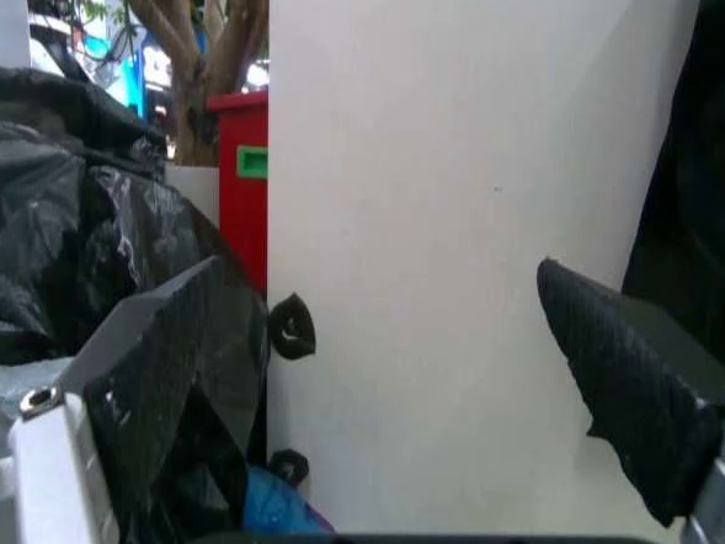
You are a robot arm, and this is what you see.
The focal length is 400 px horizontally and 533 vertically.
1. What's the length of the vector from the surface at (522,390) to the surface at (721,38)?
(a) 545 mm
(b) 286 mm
b
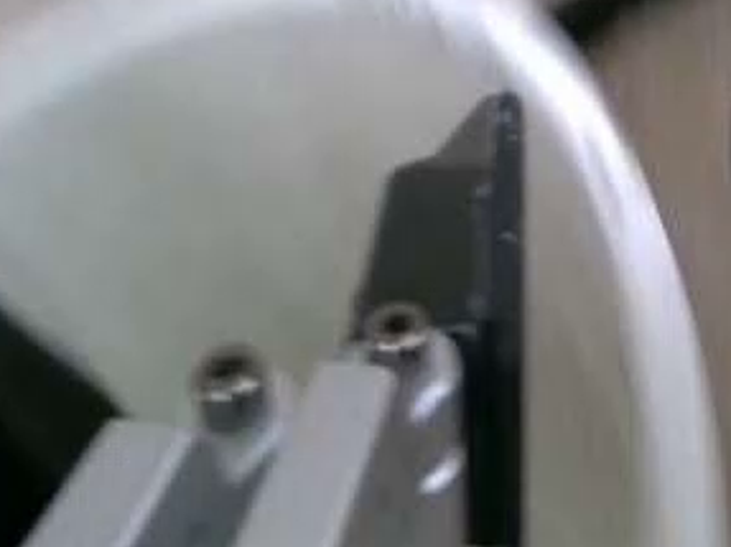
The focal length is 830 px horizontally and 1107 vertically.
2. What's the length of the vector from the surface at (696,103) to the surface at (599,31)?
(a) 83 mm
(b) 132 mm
a
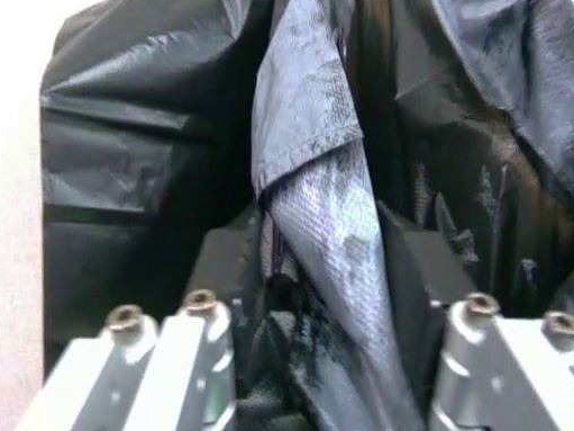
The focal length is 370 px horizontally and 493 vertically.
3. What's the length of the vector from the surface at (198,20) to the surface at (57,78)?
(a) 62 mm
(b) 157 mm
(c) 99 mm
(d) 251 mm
a
